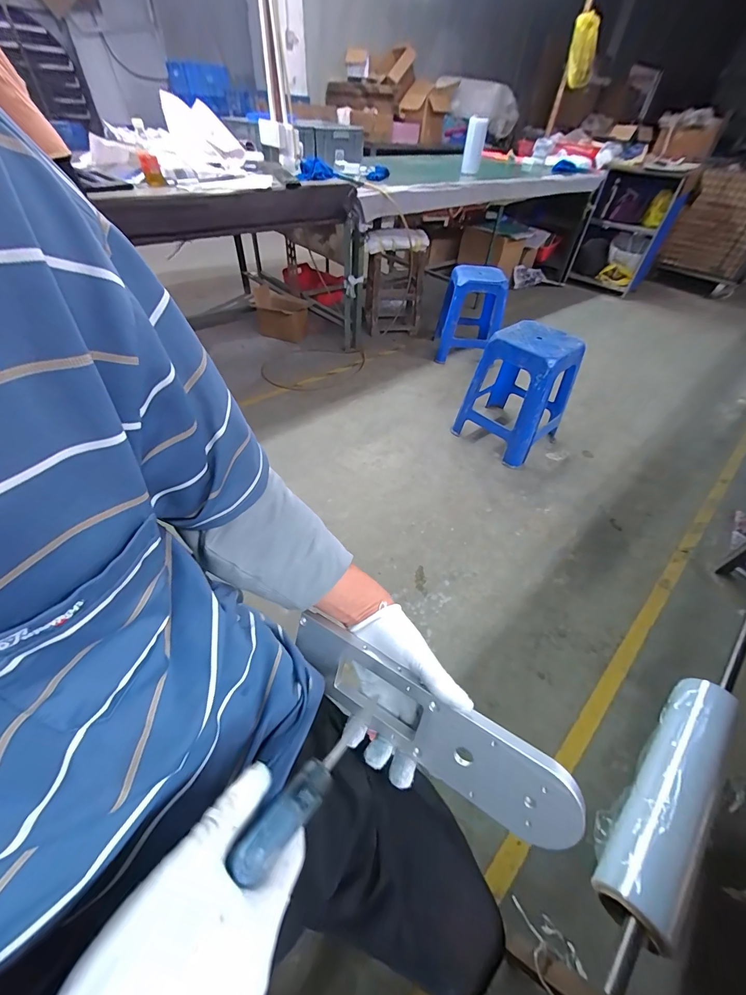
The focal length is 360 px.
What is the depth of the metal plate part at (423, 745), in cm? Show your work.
Edges: (296, 643), (585, 821)
Physical size ≈ 33.7 cm
Size in the image = √((585 − 296)² + (821 − 643)²) = 339 px
Depth = focal length × physical size ÷ size in the image = 360 × 33.7 ÷ 339 = 35.8 cm
